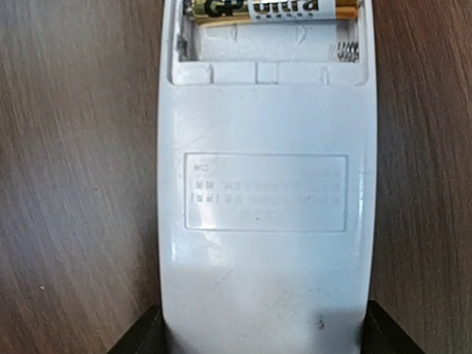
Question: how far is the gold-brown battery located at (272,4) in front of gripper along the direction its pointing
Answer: About 0.025 m.

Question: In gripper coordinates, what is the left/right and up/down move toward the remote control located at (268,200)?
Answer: Right: 0.001 m; up: 0.041 m.

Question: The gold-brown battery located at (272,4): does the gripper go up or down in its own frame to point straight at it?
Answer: Up.

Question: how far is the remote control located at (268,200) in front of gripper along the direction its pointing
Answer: About 0.005 m.

